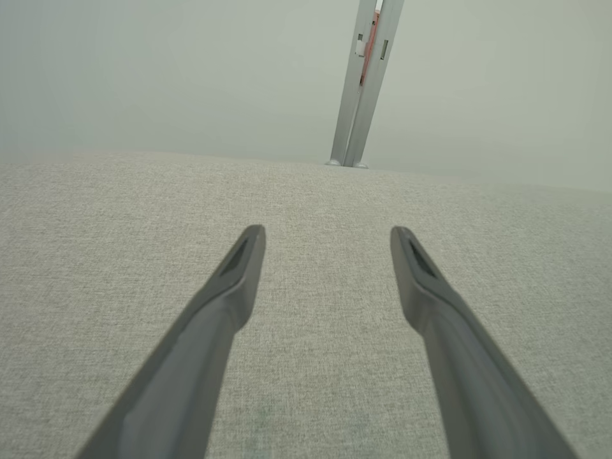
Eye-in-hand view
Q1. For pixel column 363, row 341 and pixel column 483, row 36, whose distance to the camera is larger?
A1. pixel column 483, row 36

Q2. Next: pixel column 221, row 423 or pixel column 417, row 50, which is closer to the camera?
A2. pixel column 221, row 423

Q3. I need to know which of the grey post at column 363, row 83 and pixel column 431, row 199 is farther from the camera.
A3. the grey post at column 363, row 83

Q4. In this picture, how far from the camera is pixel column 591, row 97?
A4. 67.2 cm

